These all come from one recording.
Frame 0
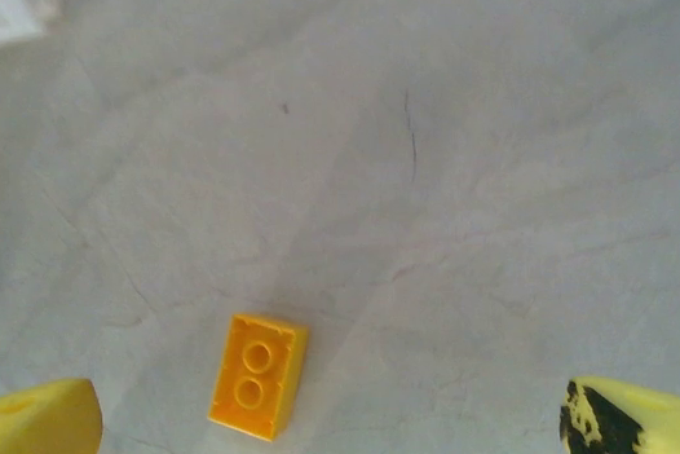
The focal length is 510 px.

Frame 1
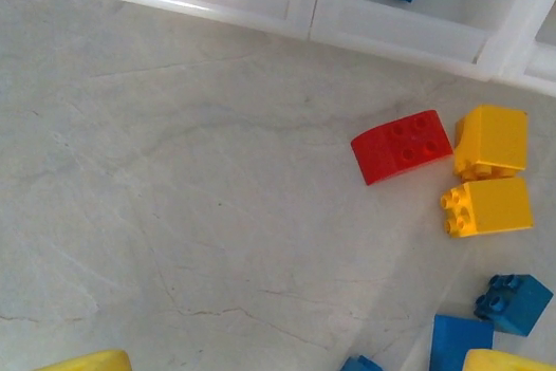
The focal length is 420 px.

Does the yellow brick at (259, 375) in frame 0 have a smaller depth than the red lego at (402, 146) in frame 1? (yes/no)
yes

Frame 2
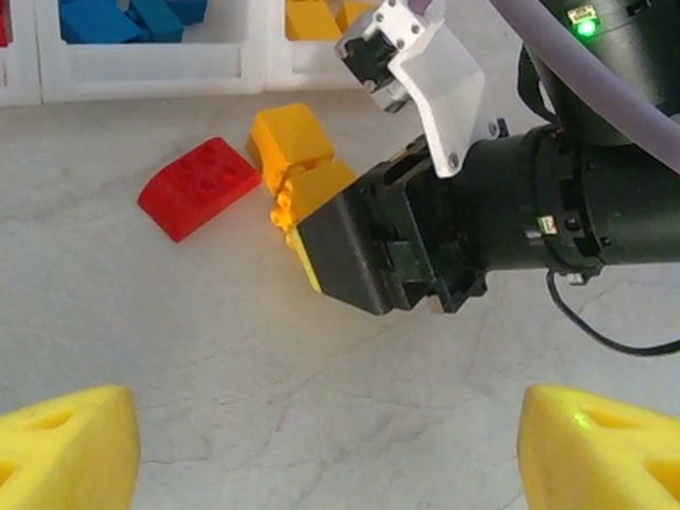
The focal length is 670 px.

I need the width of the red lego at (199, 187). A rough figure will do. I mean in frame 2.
0.04 meters

